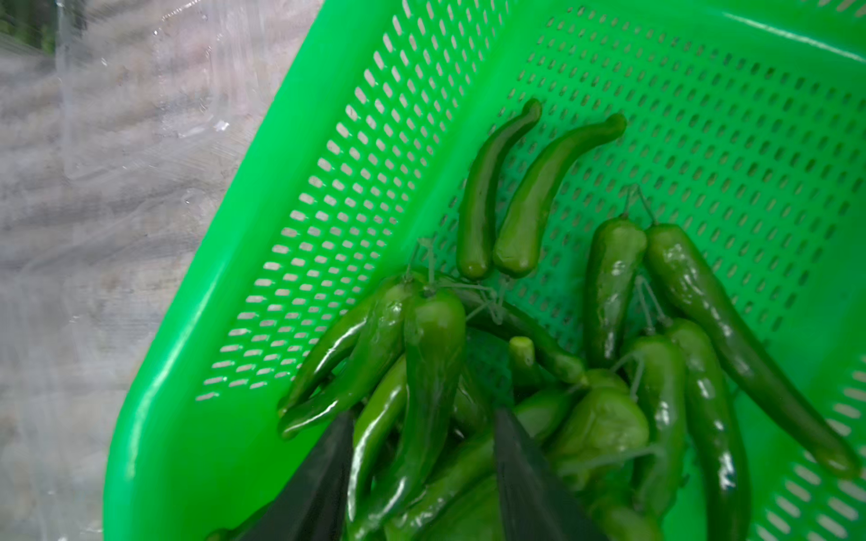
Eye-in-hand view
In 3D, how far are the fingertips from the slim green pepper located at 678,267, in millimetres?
127
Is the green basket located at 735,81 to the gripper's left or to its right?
right
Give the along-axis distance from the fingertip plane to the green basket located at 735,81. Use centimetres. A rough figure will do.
12
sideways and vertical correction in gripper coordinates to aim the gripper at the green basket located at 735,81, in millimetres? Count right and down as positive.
(161, -95)
